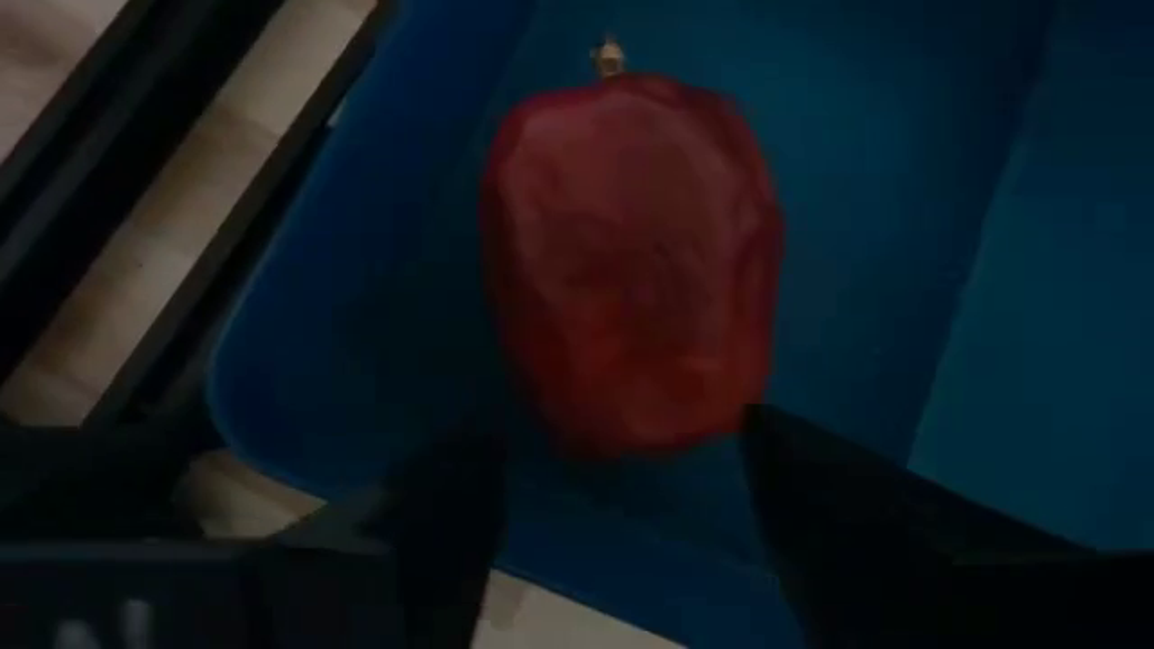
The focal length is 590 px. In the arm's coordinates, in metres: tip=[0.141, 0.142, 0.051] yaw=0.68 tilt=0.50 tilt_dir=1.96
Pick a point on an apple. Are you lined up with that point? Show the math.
Apple: at (630, 262)
Where the gripper would land: (634, 431)
Error right in the image ≈ -0.002 m
Error up in the image ≈ 0.030 m
Image right, in the arm's axes = (cos(yaw), sin(yaw)) = (cos(0.68), sin(0.68)) = (0.778, 0.629)
Image up, in the arm's axes = (-sin(yaw), cos(yaw)) = (-0.629, 0.778)
Move = error right * image right + error up * image up = -0.002 * (0.778, 0.629) + 0.030 * (-0.629, 0.778) = (-0.020, 0.022) m
Target = tip + move = (0.141, 0.142) + (-0.020, 0.022) = (0.121, 0.164) m
Length of the move = sqrt((-0.020)^2 + 0.022^2) = 0.030 m
Lined up (within 0.02 m)? 0.030 >= 0.02, so no
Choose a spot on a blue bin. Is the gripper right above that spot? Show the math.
Blue bin: at (938, 215)
Where the gripper would land: (634, 431)
Error right in the image ≈ 0.117 m
Error up in the image ≈ 0.066 m
Image right, in the arm's axes = (cos(yaw), sin(yaw)) = (cos(0.68), sin(0.68)) = (0.778, 0.629)
Image up, in the arm's axes = (-sin(yaw), cos(yaw)) = (-0.629, 0.778)
Move = error right * image right + error up * image up = 0.117 * (0.778, 0.629) + 0.066 * (-0.629, 0.778) = (0.050, 0.125) m
Target = tip + move = (0.141, 0.142) + (0.050, 0.125) = (0.191, 0.267) m
Length of the move = sqrt(0.050^2 + 0.125^2) = 0.135 m
Lined up (within 0.02 m)? 0.135 >= 0.02, so no
